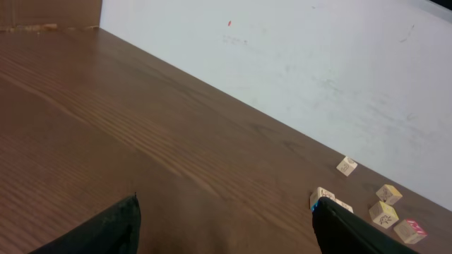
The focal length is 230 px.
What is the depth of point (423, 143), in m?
0.547
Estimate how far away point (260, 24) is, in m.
0.545
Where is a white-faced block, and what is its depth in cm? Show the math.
Position in the image: (383, 215)
Edges: (376, 222), (391, 207)
Size in pixels = sqrt((391 - 376)^2 + (222 - 207)^2) = 21 px
Physical size ≈ 4.1 cm
Depth = focal length * physical size / size in pixels = 230 * 4.1 / 21 = 44.9 cm
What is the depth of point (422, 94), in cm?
50.8
